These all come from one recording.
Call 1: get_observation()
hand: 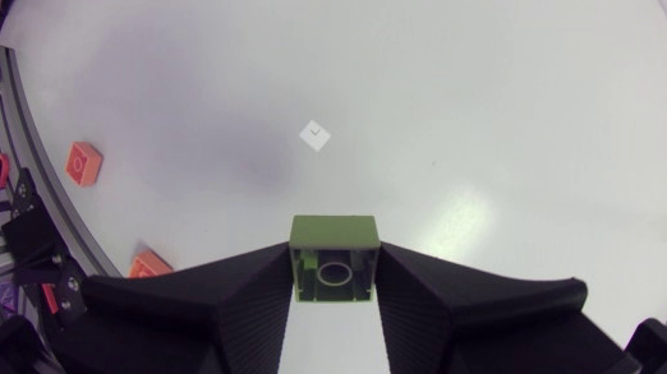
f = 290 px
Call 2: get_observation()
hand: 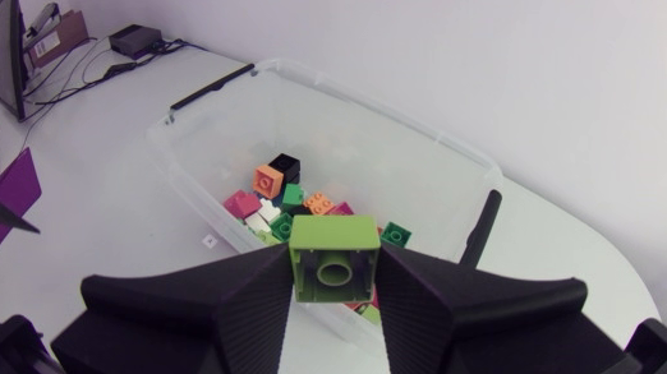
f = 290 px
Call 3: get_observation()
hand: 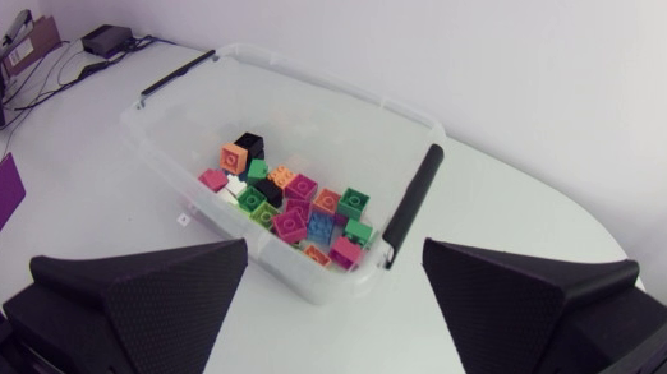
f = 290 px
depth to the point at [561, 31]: 11 inches
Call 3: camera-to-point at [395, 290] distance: 13 inches
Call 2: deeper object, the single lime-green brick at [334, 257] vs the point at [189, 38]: The point at [189, 38]
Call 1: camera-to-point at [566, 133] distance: 8 inches
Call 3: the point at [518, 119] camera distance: 17 inches
